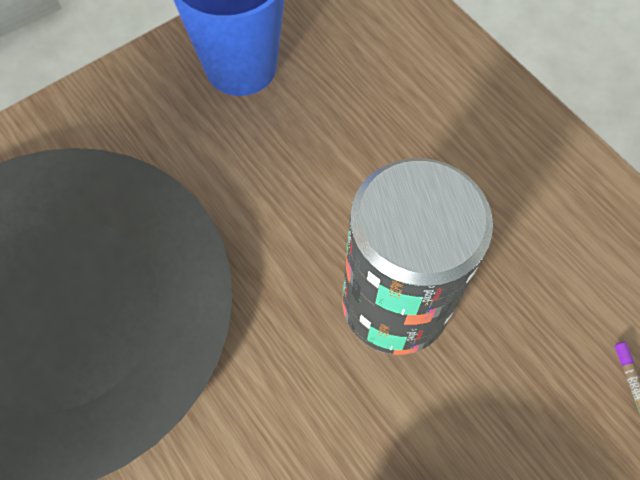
quick check: the can at (412, 252) or the spot at (533, 256) closer to cam?
a. the can at (412, 252)
b. the spot at (533, 256)
a
From where this photo was taken, how far away is the spot at (617, 145)?
a. 1.935 m
b. 1.337 m
b
What is the depth value of the spot at (374, 368)?
a. 0.956 m
b. 0.415 m
c. 0.273 m
d. 0.629 m
b
Tell me if the spot at (374, 211) is farther away than the spot at (285, 71).
a. Yes
b. No
b
For this image, determine the depth of the spot at (317, 349).
a. 0.419 m
b. 0.639 m
a
From this vantage point, how far off is the spot at (412, 150)?
a. 0.792 m
b. 0.478 m
b
